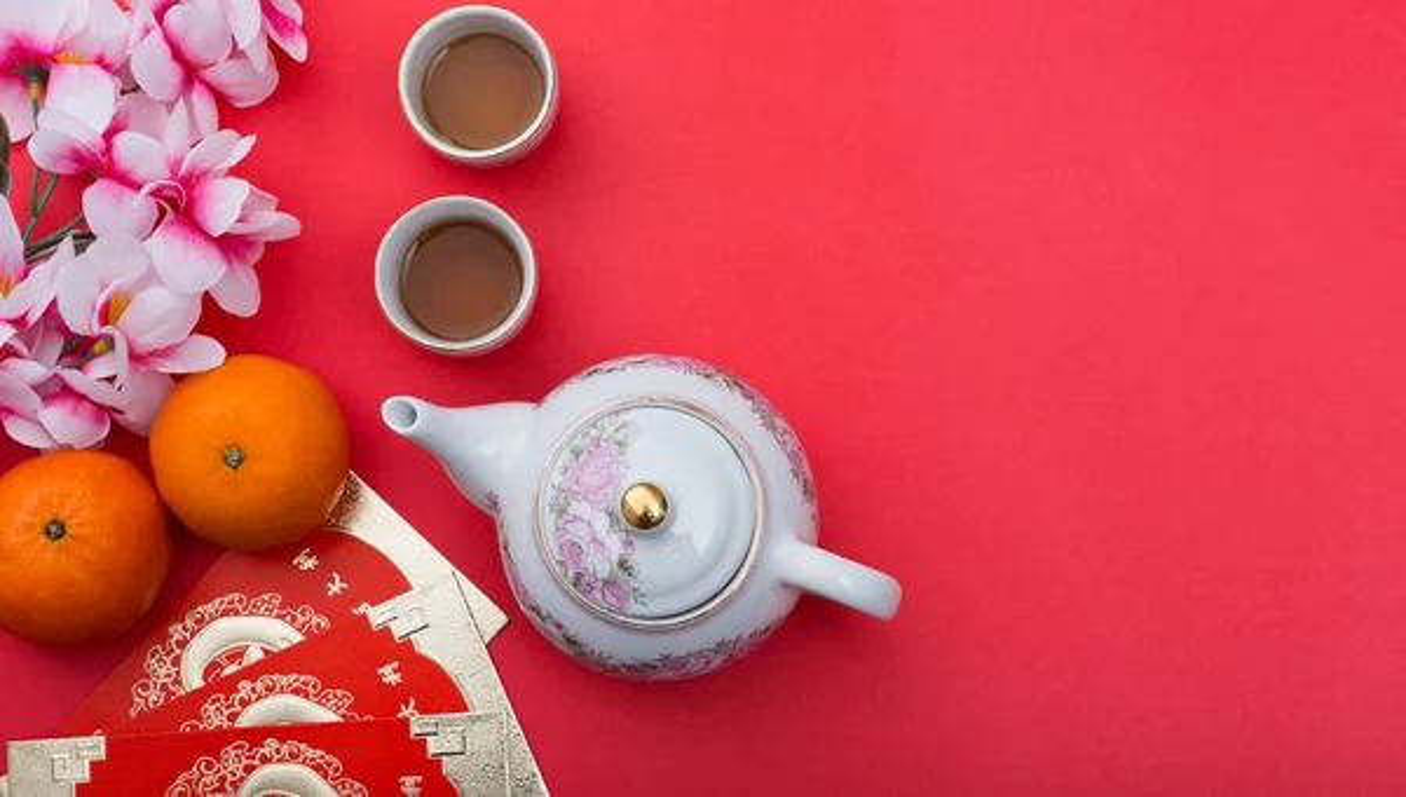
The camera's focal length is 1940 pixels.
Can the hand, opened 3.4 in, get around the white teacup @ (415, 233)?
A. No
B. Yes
B
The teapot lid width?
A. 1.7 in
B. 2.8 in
B
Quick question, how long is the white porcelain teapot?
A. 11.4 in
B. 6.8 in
B
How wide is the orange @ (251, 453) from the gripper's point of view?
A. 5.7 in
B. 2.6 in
B
